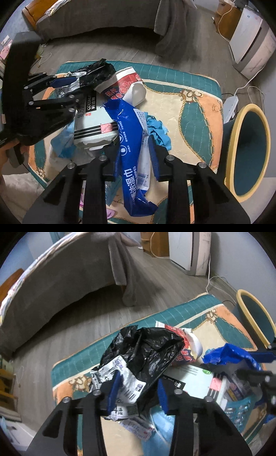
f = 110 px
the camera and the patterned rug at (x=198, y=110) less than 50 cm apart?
yes
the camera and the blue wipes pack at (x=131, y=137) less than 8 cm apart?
no
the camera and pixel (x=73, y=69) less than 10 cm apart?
no
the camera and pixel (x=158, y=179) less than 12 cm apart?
yes
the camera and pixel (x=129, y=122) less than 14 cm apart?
yes
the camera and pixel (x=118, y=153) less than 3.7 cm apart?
no
